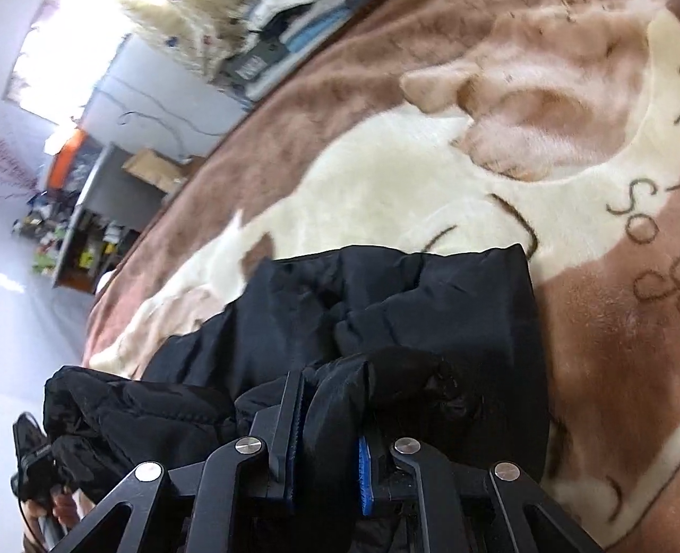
Compare pixel (x=505, y=57) with pixel (x=582, y=252): which one is closer to the camera?
Answer: Going with pixel (x=582, y=252).
Compare the depth of pixel (x=370, y=502) and pixel (x=429, y=210). Which is farther?
Answer: Probably pixel (x=429, y=210).
Is pixel (x=348, y=348) less than 100 millimetres out from the lens?
Answer: nope
Is the distance from the camera to pixel (x=120, y=295) greater than the distance to pixel (x=80, y=134)?
Answer: nope
